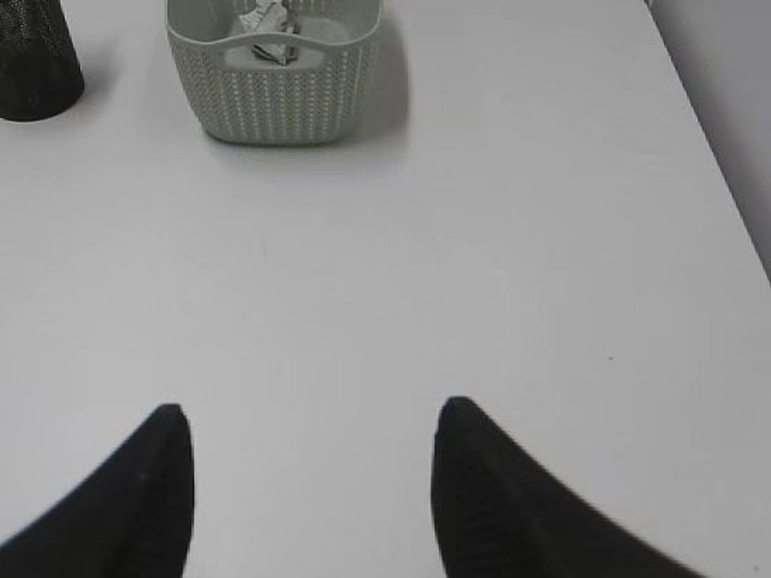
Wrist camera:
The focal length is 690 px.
In its own frame, the gripper should go toward the basket at pixel [246, 99] by 1.6 inches to the left and 0.4 inches up.
